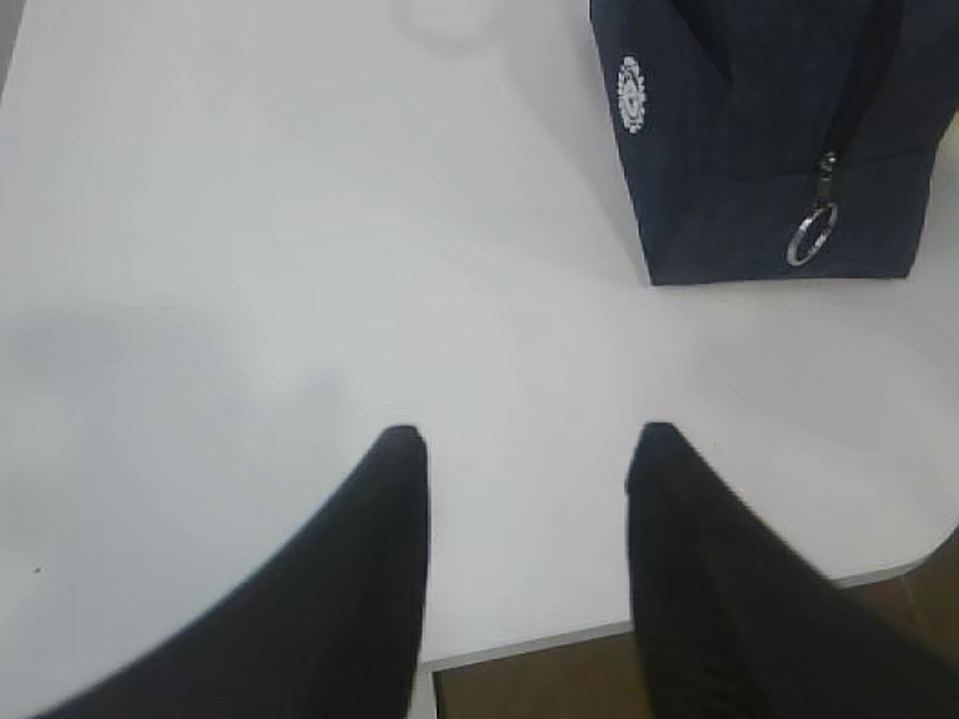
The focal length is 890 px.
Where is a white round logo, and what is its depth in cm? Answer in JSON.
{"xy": [630, 82], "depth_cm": 40.0}
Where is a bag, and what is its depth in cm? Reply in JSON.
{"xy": [805, 4], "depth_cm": 29.6}
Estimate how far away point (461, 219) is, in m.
0.451
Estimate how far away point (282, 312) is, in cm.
42.2
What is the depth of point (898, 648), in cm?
7.0
